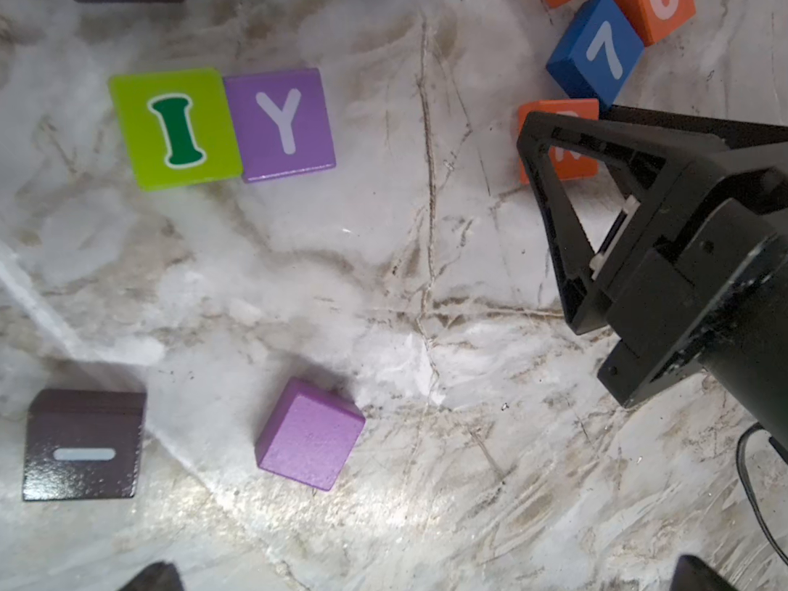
claw alignment to the purple block at pixel <277, 101>:
0.046 m left, 0.073 m up.
the plain purple cube at pixel <315, 425> side-to-side offset:
0.040 m left.
tool tip to the plain purple cube at pixel <315, 425> along axis:
0.078 m.
depth to the purple block at pixel <277, 101>:
0.151 m.
